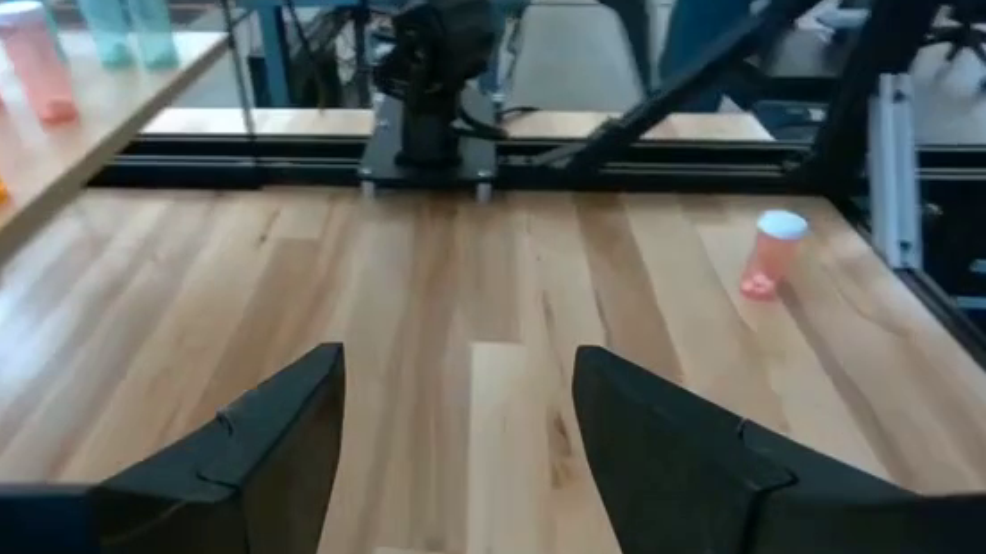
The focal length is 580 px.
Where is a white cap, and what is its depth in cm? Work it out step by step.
Position in the image: (781, 224)
Endpoints: (758, 224), (806, 224)
Apparent size = 806 - 758 = 48 px
True size ≈ 3.1 cm
Distance = focal length * true size / apparent size = 580 * 3.1 / 48 = 37.5 cm
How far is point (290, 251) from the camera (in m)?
0.492
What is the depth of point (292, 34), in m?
1.652
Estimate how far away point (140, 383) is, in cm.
37.8
